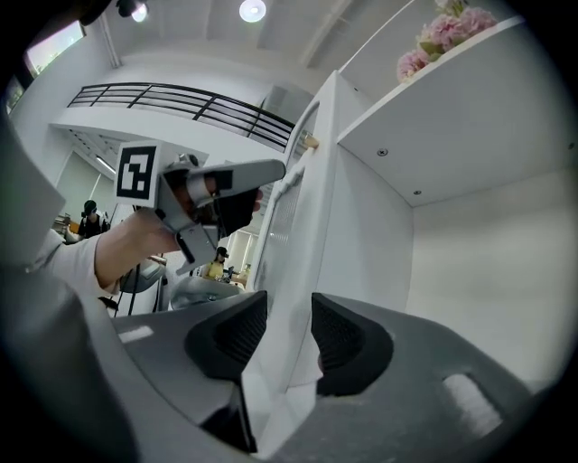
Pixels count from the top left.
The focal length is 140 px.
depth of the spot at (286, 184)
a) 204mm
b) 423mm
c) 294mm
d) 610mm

c

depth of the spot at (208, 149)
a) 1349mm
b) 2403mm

a

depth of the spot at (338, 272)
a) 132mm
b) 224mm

a

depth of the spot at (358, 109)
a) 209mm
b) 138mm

a

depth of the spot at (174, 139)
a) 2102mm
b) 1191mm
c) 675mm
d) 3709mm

b

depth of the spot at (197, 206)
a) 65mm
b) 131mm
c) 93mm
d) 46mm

b

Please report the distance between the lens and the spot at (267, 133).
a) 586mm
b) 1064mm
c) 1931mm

c

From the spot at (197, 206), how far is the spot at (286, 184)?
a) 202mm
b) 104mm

a

